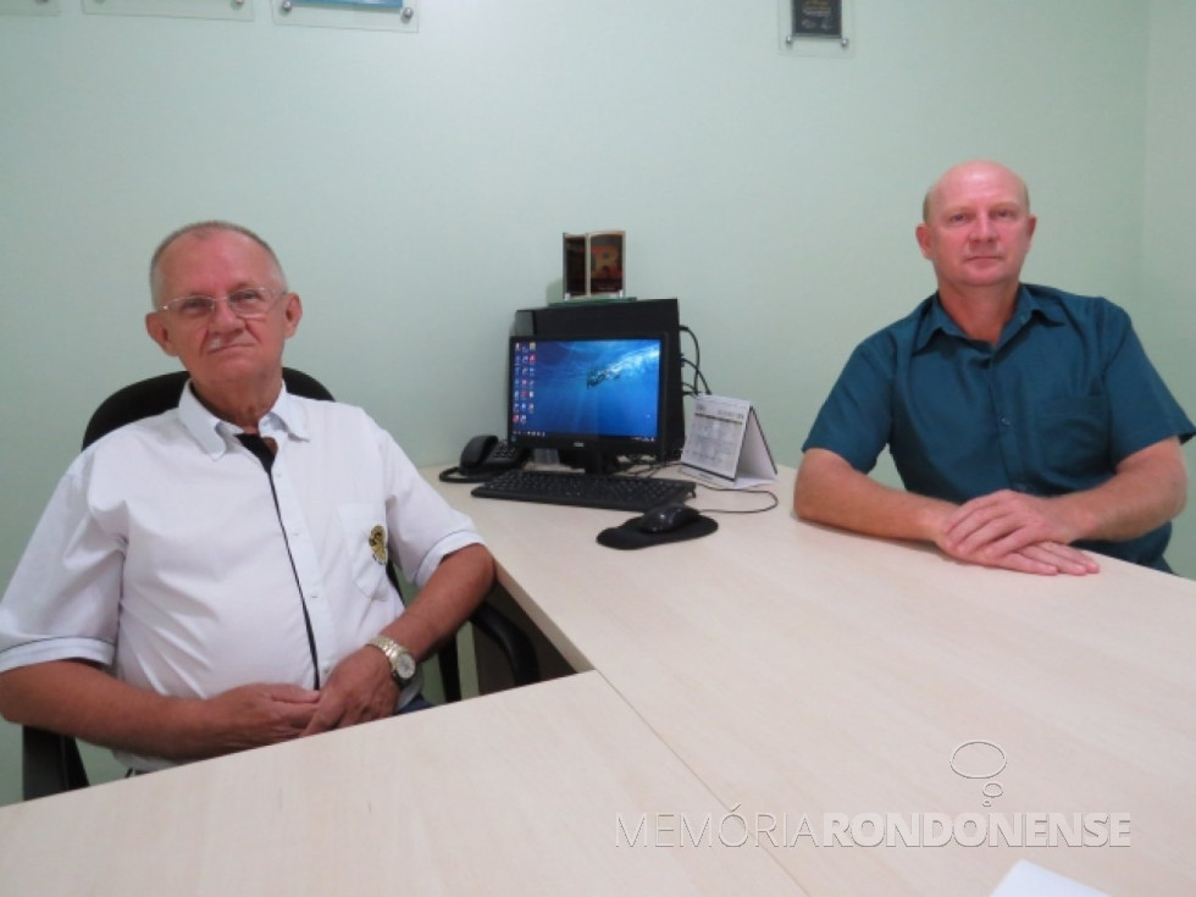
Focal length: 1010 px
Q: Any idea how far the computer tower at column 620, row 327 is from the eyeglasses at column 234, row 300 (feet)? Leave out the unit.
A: 2.7
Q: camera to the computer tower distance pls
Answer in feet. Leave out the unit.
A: 6.4
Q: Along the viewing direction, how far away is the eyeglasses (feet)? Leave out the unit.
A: 4.4
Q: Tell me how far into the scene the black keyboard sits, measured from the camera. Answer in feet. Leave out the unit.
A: 5.6
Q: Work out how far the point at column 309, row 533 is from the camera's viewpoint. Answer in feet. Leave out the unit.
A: 4.3
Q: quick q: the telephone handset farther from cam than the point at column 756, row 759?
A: yep
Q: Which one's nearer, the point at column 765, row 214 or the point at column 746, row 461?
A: point at column 746, row 461
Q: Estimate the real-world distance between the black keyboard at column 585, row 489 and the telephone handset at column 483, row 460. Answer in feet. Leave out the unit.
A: 1.0
